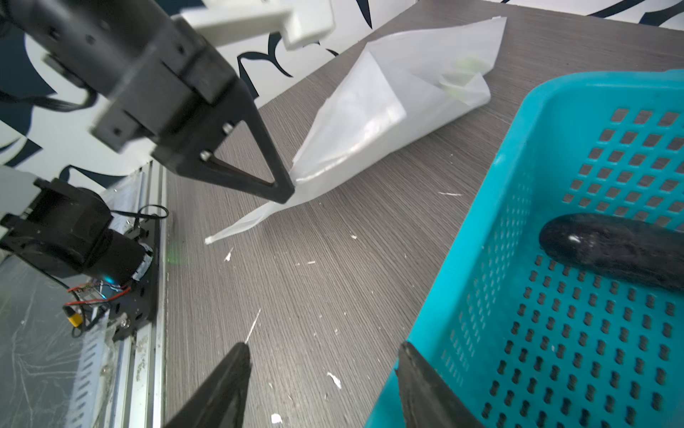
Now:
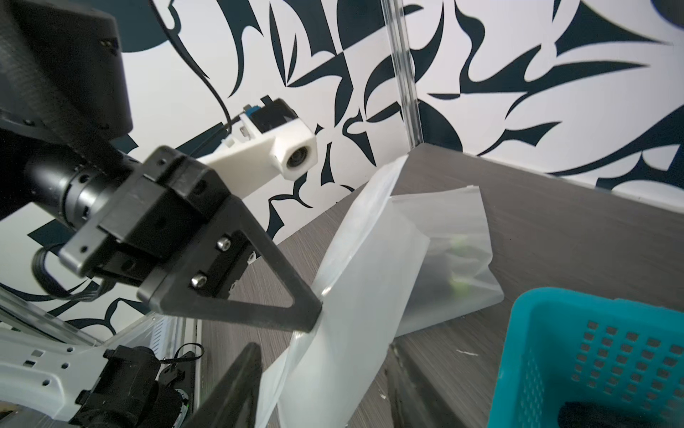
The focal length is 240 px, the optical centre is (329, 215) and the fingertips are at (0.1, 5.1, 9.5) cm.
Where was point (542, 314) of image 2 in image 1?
[557, 106]
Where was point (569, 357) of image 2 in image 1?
[565, 176]
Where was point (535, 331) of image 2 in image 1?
[542, 128]
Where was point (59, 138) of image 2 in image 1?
out of view
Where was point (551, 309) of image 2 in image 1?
[572, 98]
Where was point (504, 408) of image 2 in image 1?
[494, 192]
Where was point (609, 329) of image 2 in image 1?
[641, 114]
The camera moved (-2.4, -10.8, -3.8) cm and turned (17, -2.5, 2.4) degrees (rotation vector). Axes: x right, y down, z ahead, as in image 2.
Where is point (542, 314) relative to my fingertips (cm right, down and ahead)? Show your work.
Same point in image 1: (557, 106)
Lens distortion: small, but non-square pixels can throw off triangulation
Depth ≈ 21.5 cm
Right of the camera ≈ 19.2 cm
Down from the camera ≈ 8.2 cm
From the fingertips = (right, down, depth) − fingertips = (19.2, 8.2, 21.5) − (0.1, 5.1, 9.5) = (19.1, 3.1, 12.0) cm
Is that point where the fingertips would close? no
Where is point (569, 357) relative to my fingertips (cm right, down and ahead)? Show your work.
Same point in image 1: (565, 176)
Lens distortion: small, but non-square pixels can throw off triangulation
Depth ≈ 22.5 cm
Right of the camera ≈ 22.6 cm
Down from the camera ≈ 12.4 cm
From the fingertips = (right, down, depth) − fingertips = (22.6, 12.4, 22.5) − (0.1, 5.1, 9.5) = (22.5, 7.3, 13.0) cm
Is that point where the fingertips would close? no
